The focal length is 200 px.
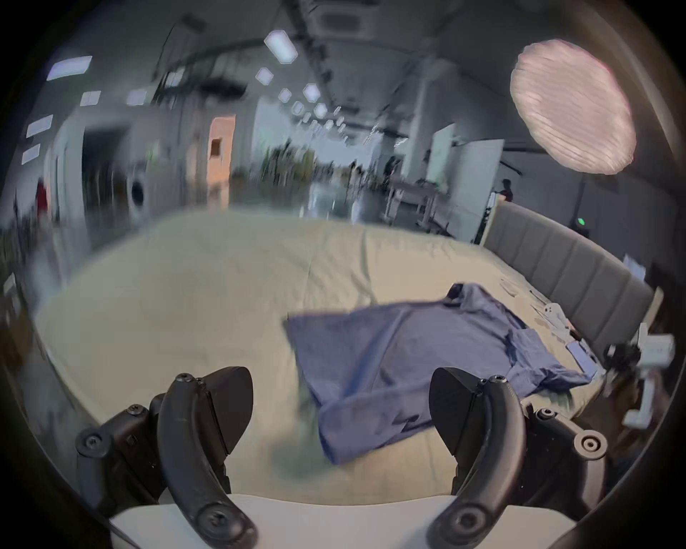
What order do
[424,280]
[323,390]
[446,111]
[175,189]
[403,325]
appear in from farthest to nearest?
[446,111] > [175,189] > [424,280] > [403,325] > [323,390]

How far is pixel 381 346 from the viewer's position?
356mm

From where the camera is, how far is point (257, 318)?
1.227 ft

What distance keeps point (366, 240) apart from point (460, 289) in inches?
16.89

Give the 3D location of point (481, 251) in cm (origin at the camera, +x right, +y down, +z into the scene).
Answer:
(81.5, -14.1, 102.0)

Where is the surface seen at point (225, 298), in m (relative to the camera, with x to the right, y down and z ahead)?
(-0.262, 0.053, 0.405)

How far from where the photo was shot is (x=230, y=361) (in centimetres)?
28.0

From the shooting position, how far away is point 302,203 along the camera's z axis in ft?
12.57

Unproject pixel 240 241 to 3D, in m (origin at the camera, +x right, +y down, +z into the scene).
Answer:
(-0.372, -0.123, 0.672)

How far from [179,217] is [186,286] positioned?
2.645ft

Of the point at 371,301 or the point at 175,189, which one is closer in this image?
the point at 371,301

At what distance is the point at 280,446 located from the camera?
7.34 inches

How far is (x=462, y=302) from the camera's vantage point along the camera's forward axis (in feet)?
1.67

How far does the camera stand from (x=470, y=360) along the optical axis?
339mm

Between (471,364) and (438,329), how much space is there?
110 millimetres

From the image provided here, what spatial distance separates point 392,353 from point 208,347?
32.7 cm

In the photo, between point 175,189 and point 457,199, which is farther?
point 457,199

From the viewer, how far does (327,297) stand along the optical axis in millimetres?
463

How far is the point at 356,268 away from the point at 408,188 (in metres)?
3.04

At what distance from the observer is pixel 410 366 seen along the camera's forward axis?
321 mm

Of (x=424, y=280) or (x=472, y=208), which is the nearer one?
(x=424, y=280)

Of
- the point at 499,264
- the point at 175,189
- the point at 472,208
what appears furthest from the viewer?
the point at 472,208

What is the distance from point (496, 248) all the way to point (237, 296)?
1374mm
